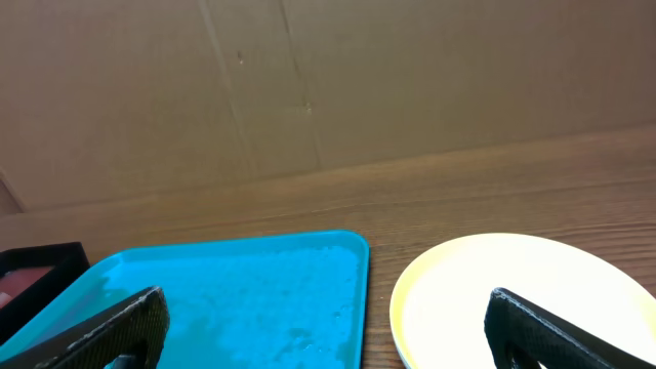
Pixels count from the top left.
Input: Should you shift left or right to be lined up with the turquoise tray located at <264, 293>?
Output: Left, as far as I can tell.
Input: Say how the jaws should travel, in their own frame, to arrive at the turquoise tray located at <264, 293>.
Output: You'd move 2.7 inches to the left, 7.7 inches down and 8.4 inches forward.
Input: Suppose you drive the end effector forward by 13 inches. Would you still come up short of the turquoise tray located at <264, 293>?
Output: no
